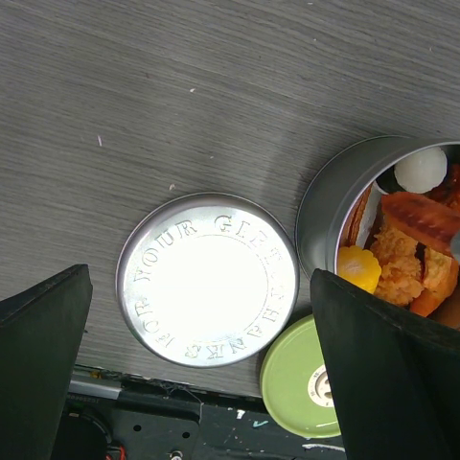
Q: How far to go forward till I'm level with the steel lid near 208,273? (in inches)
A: 2.5 in
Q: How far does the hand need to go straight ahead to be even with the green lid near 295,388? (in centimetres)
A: 1.2 cm
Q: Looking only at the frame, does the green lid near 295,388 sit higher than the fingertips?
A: no
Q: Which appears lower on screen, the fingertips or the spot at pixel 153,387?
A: the spot at pixel 153,387
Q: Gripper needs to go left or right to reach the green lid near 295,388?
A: right
